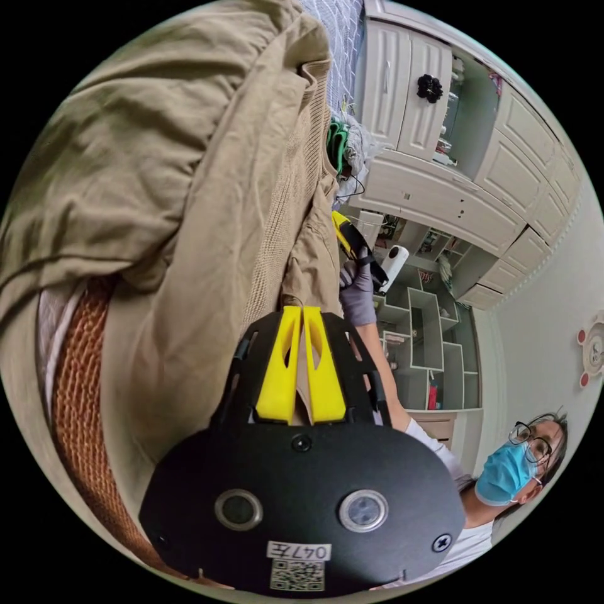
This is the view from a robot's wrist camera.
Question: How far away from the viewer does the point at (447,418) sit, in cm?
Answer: ~188.6 centimeters

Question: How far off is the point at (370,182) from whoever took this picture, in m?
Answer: ~1.519 meters

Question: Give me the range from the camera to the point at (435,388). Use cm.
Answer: ~203.1 centimeters

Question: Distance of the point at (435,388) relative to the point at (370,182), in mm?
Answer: ~2839 millimeters

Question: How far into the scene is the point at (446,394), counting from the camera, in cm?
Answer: ~218.0 centimeters

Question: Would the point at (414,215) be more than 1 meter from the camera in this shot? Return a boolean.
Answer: true

